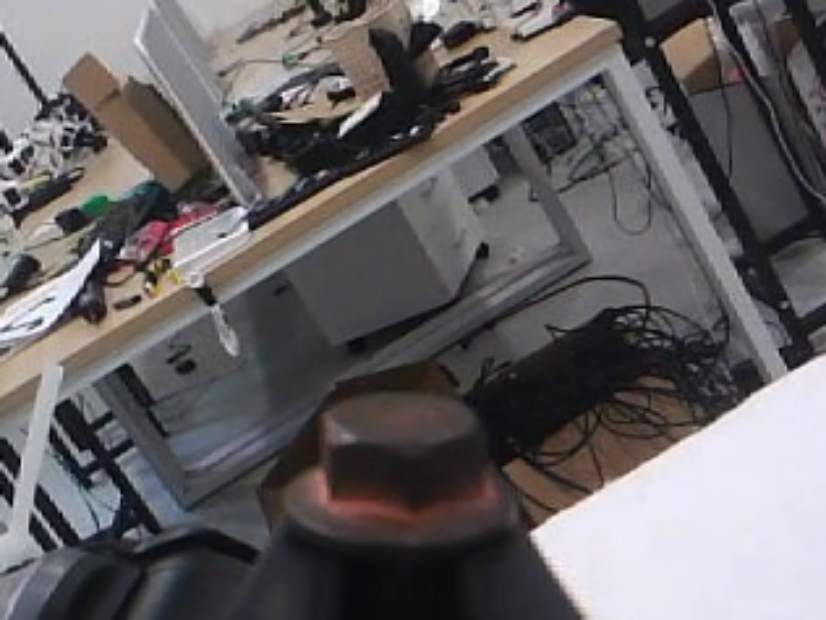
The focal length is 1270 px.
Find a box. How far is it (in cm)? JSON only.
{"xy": [126, 108], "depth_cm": 225.3}
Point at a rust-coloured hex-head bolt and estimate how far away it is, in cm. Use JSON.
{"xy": [406, 477], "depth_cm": 10.3}
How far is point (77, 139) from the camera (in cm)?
349.8
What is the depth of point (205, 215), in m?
2.103
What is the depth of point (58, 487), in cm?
323.9
